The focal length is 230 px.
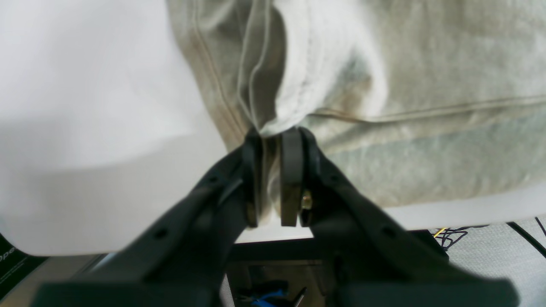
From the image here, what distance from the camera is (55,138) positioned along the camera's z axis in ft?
0.540

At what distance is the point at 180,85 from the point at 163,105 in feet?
0.060

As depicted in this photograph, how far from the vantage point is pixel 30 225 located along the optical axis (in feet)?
0.652

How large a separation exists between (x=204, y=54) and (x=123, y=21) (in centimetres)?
5.3

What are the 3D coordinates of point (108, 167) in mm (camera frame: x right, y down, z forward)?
(-124, 8, 169)

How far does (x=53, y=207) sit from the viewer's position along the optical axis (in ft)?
0.617

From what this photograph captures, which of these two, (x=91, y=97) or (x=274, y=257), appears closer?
(x=91, y=97)

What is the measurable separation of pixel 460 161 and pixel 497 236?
1047 mm

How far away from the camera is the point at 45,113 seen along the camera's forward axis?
15.8 cm

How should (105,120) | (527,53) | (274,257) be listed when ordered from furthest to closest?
(274,257) → (105,120) → (527,53)

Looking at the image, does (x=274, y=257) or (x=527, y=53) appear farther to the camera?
(x=274, y=257)

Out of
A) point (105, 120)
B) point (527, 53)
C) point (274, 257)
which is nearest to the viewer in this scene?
point (527, 53)

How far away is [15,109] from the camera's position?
0.159 m

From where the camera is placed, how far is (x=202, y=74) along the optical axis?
0.136 metres

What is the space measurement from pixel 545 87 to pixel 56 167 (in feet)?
1.029

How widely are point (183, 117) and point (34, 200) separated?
158 millimetres

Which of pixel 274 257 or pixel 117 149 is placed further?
pixel 274 257

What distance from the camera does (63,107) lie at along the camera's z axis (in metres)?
0.156

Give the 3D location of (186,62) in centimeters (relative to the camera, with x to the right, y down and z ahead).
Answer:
(-5.3, -5.5, 13.5)

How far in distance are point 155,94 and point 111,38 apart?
0.131 feet

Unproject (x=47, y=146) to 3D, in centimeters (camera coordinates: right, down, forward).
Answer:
(-16.9, -0.7, 16.7)

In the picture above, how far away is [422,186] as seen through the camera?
0.455 ft

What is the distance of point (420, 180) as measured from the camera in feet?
0.449
